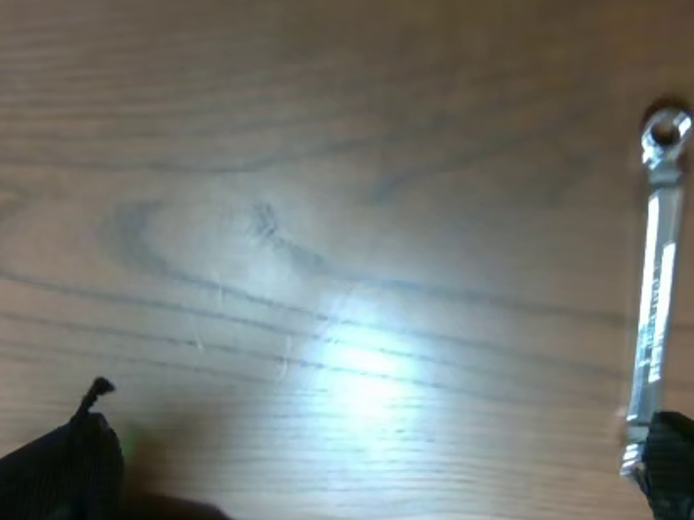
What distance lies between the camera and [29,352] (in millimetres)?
324

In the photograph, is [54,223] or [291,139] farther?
[54,223]

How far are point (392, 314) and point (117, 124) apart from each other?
0.154 meters

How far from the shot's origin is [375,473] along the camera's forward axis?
0.956 feet

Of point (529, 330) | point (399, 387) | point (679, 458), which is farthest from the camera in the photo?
point (399, 387)

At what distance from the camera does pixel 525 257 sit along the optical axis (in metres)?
0.228

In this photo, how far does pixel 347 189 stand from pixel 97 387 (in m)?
0.194

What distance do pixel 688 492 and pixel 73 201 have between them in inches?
11.01

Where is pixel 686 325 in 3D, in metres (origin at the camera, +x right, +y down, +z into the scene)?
(0.142, 0.027, 0.221)

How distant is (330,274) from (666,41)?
0.533ft

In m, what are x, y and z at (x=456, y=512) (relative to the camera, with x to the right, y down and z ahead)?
(0.058, 0.134, 0.287)

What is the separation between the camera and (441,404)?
0.265 meters

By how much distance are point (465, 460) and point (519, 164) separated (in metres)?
0.151

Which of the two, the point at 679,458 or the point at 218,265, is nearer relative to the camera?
the point at 679,458

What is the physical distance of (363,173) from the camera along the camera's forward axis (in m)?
0.234

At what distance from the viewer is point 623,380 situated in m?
0.236

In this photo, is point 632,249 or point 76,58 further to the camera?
point 76,58

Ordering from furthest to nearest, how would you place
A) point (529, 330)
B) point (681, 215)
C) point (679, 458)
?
point (529, 330)
point (681, 215)
point (679, 458)

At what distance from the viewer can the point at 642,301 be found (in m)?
0.216

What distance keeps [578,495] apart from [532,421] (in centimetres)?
4.9

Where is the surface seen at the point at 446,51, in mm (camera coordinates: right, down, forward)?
(38, -80, 207)

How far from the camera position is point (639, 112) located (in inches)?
7.77

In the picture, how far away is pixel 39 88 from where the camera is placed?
0.852 feet
